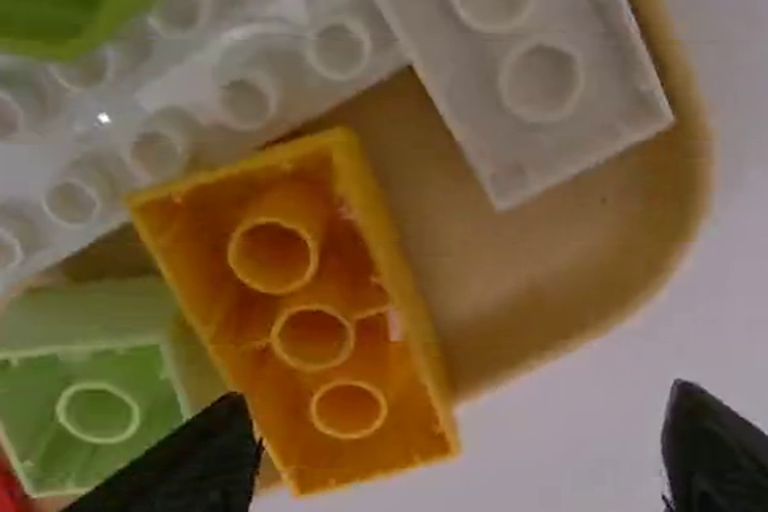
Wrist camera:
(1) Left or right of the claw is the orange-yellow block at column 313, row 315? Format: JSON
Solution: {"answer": "left"}
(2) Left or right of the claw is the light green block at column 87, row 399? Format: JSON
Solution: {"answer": "left"}
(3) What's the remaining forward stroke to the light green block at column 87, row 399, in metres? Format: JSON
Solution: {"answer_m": 0.008}
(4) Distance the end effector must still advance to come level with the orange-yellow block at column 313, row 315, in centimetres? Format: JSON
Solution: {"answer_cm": 1.4}
